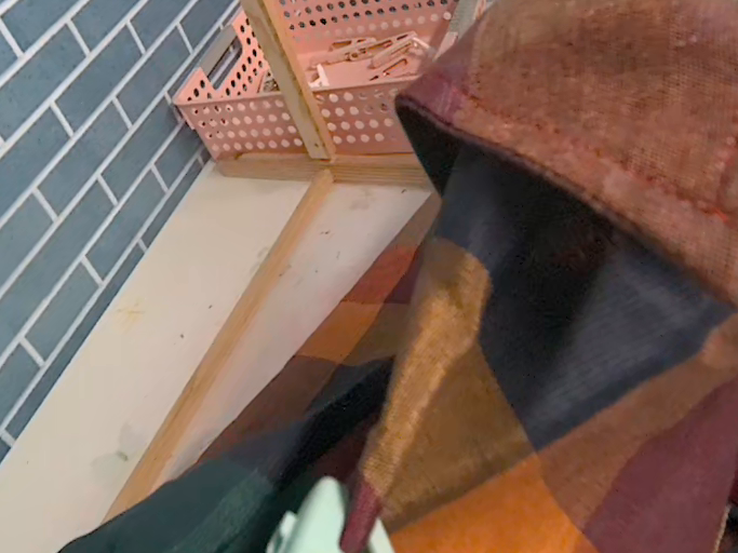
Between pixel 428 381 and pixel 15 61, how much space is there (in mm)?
578

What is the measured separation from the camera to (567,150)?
0.351ft

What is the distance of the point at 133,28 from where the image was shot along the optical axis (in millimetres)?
672

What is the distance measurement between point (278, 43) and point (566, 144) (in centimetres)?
50.6

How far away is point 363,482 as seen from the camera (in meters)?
0.103

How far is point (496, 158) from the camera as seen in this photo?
11.0 centimetres

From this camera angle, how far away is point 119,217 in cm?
67.3

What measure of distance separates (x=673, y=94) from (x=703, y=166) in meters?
0.011

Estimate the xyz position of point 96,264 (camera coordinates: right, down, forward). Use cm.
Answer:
(-25.5, -1.1, 65.6)

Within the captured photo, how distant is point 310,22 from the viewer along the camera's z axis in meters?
0.827

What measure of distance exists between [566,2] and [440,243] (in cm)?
4.0

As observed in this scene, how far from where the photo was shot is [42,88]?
0.588 m

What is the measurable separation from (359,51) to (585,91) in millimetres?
735

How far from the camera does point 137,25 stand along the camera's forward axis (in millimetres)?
675

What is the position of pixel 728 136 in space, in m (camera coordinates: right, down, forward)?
(0.050, -0.019, 0.107)

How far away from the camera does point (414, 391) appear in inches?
4.26

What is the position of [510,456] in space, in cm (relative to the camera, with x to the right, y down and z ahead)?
(2.0, 2.5, 11.4)

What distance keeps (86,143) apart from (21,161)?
7.0 centimetres
